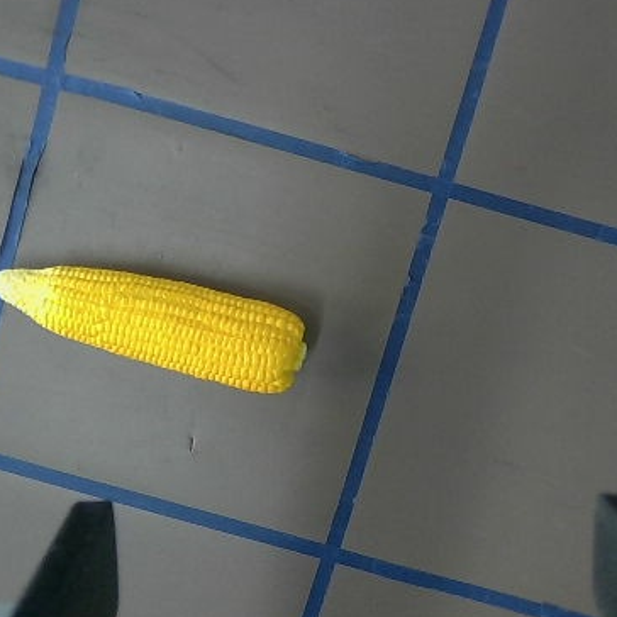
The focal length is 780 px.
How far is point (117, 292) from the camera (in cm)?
43.8
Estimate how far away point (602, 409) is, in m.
0.48
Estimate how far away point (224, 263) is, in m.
0.47
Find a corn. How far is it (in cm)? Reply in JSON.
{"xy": [212, 334], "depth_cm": 43.2}
